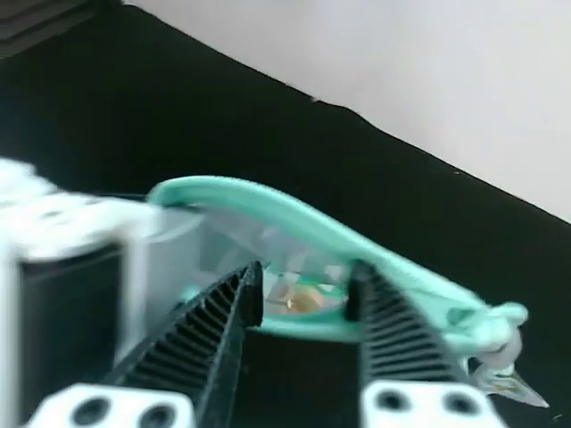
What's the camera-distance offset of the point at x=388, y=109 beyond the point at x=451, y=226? Approx. 68 mm
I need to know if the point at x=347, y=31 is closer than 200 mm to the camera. No
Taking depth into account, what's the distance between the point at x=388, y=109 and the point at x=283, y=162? Approx. 135 mm
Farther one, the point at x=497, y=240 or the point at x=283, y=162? The point at x=283, y=162
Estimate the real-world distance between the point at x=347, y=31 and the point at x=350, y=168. Approx. 144 mm
